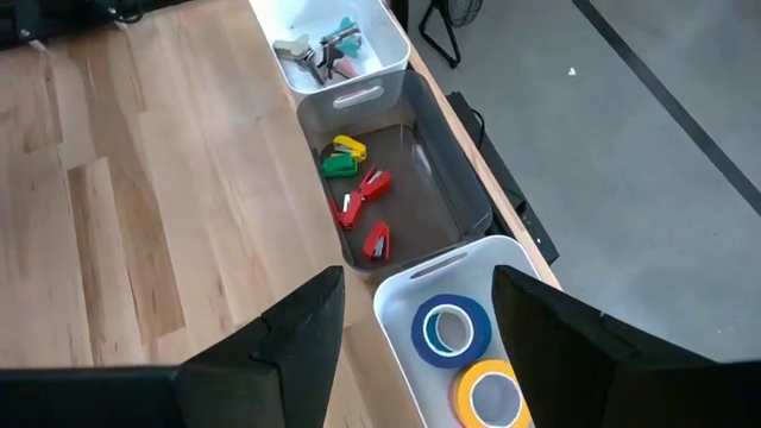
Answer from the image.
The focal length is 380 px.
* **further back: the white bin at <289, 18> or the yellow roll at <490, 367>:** The white bin.
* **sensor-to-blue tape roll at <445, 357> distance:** 33.5 centimetres.
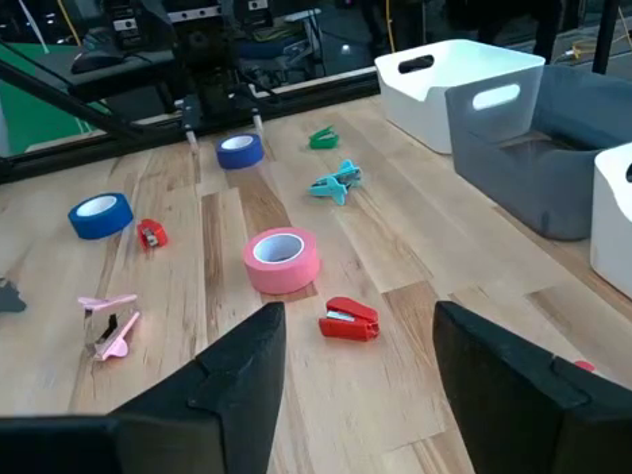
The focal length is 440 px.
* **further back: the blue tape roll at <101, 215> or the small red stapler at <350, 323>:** The blue tape roll.
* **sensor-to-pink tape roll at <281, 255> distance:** 36.8 centimetres.
